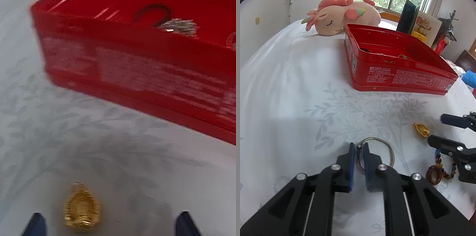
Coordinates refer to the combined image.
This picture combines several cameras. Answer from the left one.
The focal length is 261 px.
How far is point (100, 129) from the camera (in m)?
0.176
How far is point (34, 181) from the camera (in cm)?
15.7
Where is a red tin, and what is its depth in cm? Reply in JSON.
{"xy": [195, 81], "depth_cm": 13.8}
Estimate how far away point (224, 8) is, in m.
0.274
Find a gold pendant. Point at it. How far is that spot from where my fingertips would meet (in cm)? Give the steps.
Where the fingertips would meet: at (112, 221), depth ≈ 12.9 cm
Gold pendant: at (81, 208), depth ≈ 13.9 cm
Ahead = object depth - fingertip depth = 13.9 - 12.9 = 1.0 cm
Right of the fingertips ≈ -1.6 cm
Down from the fingertips ≈ -0.5 cm
Straight-line distance = √(ahead² + right² + down²) = √(1.0² + (-1.6)² + (-0.5)²) = 2.0 cm
